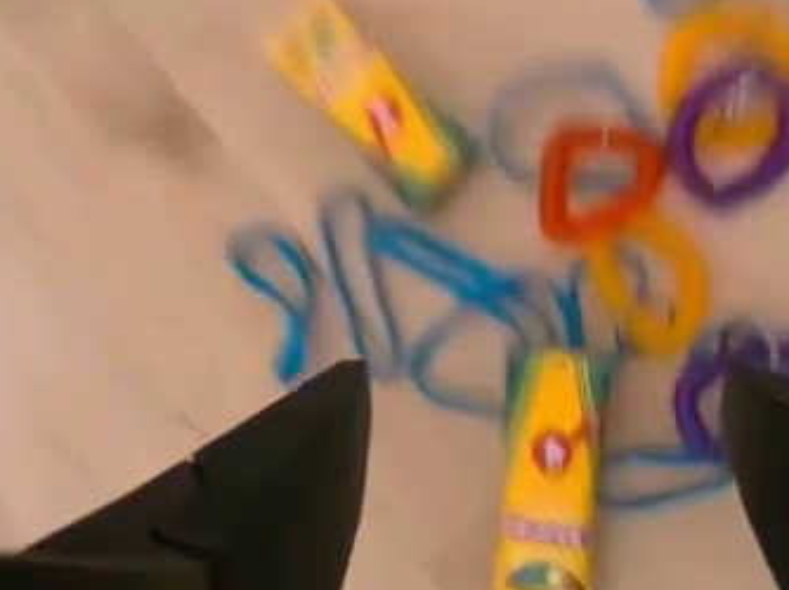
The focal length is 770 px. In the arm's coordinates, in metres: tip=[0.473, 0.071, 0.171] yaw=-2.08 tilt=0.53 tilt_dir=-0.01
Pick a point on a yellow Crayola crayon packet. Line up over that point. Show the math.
Yellow Crayola crayon packet: pixel (409, 138)
Spot straight below the gripper: (647, 367)
Error right in the image ≈ -0.089 m
Error up in the image ≈ 0.090 m
Image right, in the arm's axes = (cos(yaw), sin(yaw)) = (cos(-2.08), sin(-2.08)) = (-0.487, -0.873)
Image up, in the arm's axes = (-sin(yaw), cos(yaw)) = (0.873, -0.487)
Move = error right · image right + error up · image up = -0.089 · (-0.487, -0.873) + 0.090 · (0.873, -0.487) = (0.122, 0.034) m
New position = tip + move = (0.473, 0.071) + (0.122, 0.034) = (0.595, 0.105) m
Length of the move = √(0.122² + 0.034²) = 0.127 m
Already lined up (within 0.02 m)? 0.127 ≥ 0.02, so no
